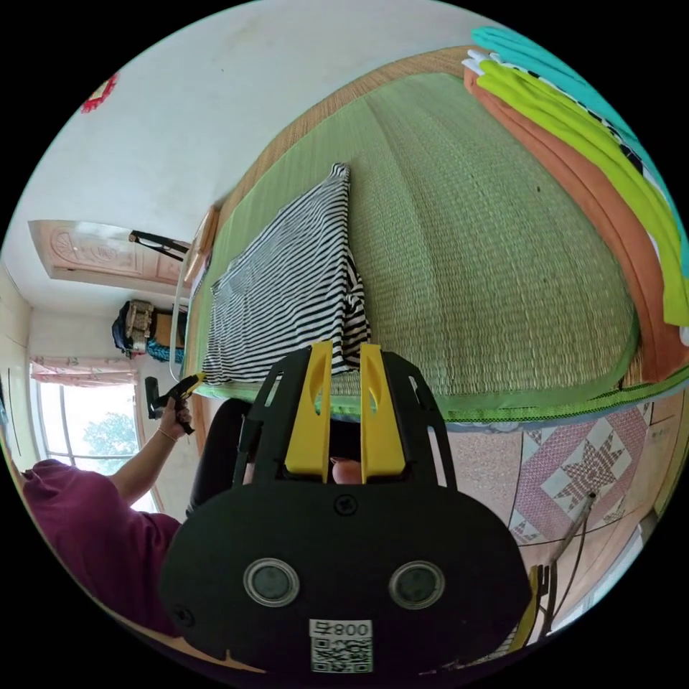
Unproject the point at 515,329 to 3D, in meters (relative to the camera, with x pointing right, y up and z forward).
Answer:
(0.167, 0.021, 0.157)

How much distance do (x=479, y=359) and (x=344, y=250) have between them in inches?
9.21

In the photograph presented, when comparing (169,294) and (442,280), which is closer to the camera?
(442,280)

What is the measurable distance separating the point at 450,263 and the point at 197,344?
119.0cm

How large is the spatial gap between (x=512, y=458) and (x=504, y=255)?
858 mm

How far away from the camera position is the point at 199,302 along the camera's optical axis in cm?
99.7

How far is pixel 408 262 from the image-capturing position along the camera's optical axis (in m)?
0.233

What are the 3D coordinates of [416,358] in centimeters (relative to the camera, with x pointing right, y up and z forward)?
(7.9, -0.9, 22.0)

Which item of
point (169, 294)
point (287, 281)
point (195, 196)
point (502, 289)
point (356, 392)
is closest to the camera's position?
point (502, 289)

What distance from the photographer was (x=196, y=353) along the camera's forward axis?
0.918m

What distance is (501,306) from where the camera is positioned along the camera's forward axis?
0.166 meters

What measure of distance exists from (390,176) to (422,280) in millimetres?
211

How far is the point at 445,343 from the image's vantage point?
20.1cm

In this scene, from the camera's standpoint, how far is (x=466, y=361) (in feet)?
0.613

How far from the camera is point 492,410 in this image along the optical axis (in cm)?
16.9

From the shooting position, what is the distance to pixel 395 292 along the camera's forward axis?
244mm

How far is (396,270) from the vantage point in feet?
0.801

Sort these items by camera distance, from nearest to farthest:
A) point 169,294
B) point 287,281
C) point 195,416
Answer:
point 287,281 < point 169,294 < point 195,416

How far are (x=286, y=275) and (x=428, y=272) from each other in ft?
0.929

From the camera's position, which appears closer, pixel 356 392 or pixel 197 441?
pixel 356 392

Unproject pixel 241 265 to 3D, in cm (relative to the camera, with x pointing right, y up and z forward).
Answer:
(-34.0, 27.3, 56.5)

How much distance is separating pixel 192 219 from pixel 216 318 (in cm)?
111.9

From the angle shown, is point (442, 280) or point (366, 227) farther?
point (366, 227)
